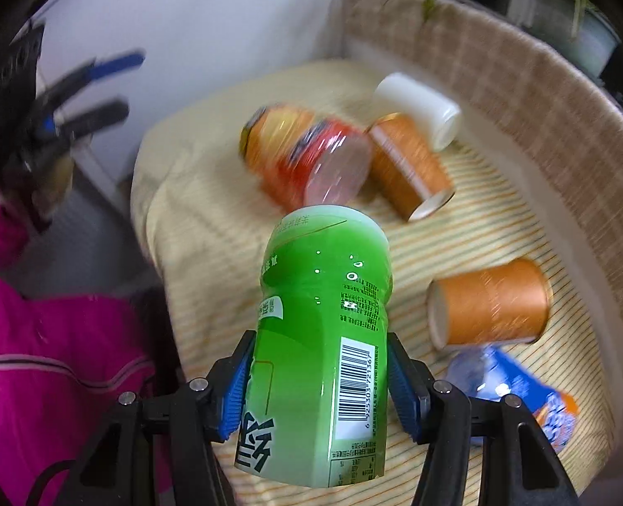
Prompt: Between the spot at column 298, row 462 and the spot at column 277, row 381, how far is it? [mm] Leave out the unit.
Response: 29

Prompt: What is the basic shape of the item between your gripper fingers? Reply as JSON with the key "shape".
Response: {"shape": "cylinder"}

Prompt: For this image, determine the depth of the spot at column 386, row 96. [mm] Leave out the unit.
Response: 237

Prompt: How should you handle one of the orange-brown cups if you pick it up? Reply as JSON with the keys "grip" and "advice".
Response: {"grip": "gentle", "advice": "Close your fingers lightly around its sides so that the cup is not crushed."}

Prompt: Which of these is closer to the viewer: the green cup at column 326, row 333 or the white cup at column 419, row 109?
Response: green cup

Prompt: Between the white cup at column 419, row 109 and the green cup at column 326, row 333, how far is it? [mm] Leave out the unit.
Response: 245

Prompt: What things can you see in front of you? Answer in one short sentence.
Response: I can see a green container in my gripper, a red and orange container, a white cylindrical item, two orange-brown cups and a blue-labelled clear bottle on a striped cloth.

